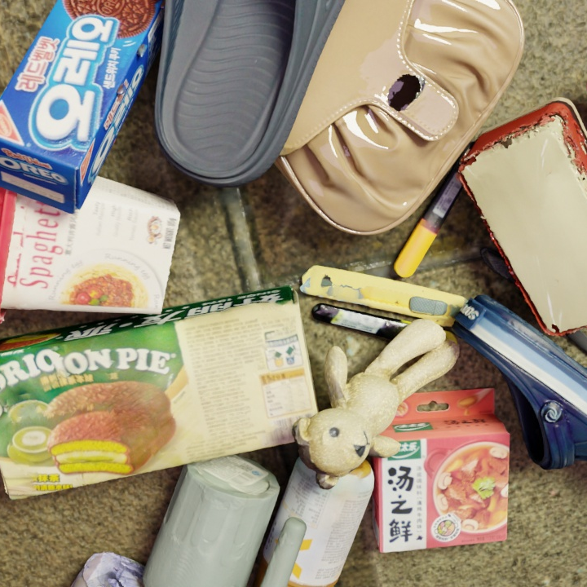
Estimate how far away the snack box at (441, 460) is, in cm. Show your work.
Edges: (438, 391), (438, 547)
True size ~ 13.4 cm
Apparent size = 547 - 391 = 156 px
Focal length ~ 750 px
Distance = focal length * true size / apparent size = 750 * 13.4 / 156 = 64.4 cm
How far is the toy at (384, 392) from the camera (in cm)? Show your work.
Edges: (429, 319), (319, 486)
True size ~ 15.4 cm
Apparent size = sqrt((429 - 319)**2 + (486 - 319)**2) = 200 px
Distance = focal length * true size / apparent size = 750 * 15.4 / 200 = 57.8 cm
